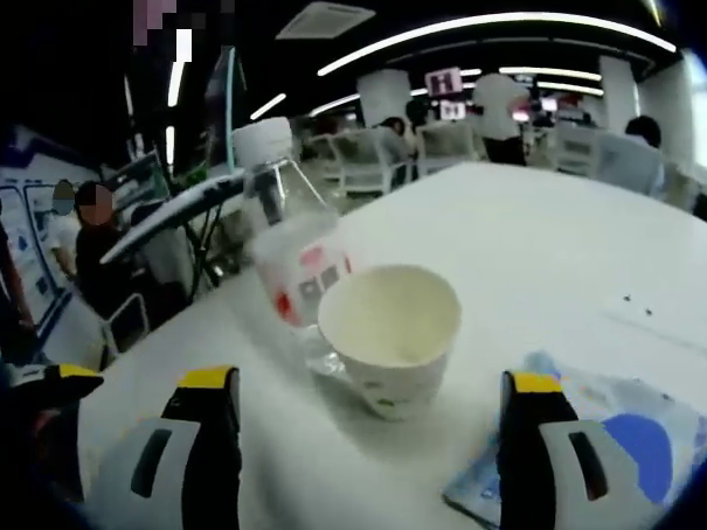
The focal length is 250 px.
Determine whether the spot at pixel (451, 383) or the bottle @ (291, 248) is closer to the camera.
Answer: bottle @ (291, 248)
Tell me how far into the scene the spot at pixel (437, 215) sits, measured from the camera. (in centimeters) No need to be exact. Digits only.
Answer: 39
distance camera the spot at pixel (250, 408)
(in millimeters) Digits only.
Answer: 161
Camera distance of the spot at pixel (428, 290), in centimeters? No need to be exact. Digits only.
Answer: 13
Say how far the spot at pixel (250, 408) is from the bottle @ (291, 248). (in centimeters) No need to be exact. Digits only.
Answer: 14
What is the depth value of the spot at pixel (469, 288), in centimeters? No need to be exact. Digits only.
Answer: 23
